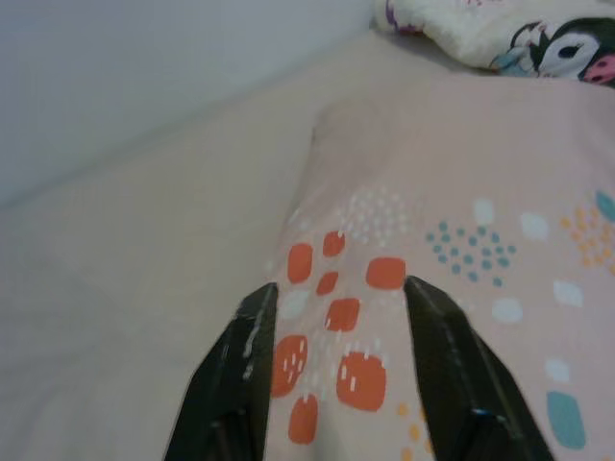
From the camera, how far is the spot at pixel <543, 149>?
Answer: ~34 centimeters
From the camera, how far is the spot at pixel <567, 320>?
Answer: ~24 centimeters
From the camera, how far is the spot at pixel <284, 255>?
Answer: ~35 centimeters
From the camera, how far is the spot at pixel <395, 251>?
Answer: ~30 centimeters
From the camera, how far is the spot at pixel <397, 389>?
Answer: ~24 centimeters
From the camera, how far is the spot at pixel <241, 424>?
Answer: ~7 centimeters
